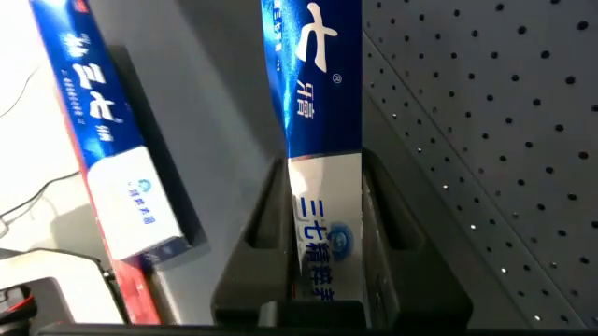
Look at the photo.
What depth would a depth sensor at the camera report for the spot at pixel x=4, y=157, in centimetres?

110.6

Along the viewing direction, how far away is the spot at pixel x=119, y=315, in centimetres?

81.5

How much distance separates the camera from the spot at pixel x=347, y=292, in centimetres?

10.1

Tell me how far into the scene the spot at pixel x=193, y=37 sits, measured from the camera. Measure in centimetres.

34.9

